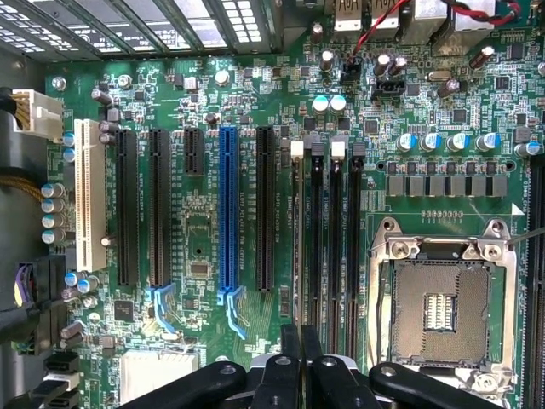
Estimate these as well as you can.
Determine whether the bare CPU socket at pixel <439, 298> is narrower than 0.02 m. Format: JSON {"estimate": false}
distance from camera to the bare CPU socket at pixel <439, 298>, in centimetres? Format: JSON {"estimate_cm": 18.2}
